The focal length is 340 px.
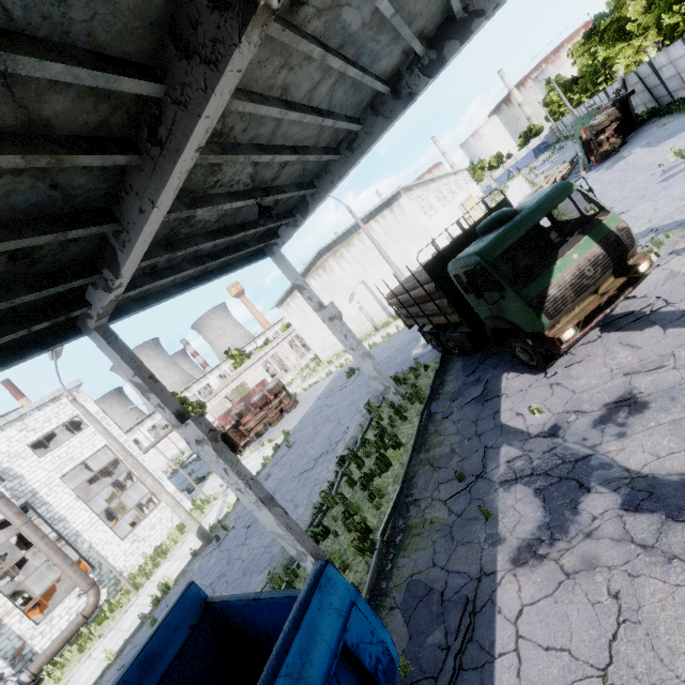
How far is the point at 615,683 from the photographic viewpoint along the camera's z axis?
11.7ft

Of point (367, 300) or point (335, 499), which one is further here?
point (367, 300)

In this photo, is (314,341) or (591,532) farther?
(314,341)

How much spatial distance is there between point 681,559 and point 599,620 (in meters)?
1.19

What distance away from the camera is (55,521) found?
1855 centimetres

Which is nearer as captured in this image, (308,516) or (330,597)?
(330,597)

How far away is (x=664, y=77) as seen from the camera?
24.2 meters

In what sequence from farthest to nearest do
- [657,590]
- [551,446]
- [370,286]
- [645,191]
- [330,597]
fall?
1. [370,286]
2. [645,191]
3. [551,446]
4. [657,590]
5. [330,597]

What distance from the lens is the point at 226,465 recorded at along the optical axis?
7.48 meters

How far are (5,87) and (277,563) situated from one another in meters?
11.2

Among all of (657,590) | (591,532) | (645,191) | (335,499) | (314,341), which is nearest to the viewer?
(657,590)

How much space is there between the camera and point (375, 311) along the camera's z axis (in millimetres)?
30969

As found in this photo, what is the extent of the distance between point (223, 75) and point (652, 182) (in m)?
19.0

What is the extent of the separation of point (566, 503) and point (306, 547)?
5428mm

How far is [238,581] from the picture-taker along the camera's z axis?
35.1ft

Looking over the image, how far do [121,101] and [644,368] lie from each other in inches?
373

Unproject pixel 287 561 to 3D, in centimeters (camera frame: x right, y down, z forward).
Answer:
(-157, 623, 974)

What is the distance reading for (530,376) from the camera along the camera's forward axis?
29.8 ft

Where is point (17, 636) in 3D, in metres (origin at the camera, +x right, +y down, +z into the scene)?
(-15.10, 13.66, 15.92)

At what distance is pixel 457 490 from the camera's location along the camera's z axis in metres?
7.32

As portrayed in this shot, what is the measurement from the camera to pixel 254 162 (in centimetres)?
758

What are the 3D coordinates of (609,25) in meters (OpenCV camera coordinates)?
(23.98, -28.49, 30.75)

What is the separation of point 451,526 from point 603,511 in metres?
2.67
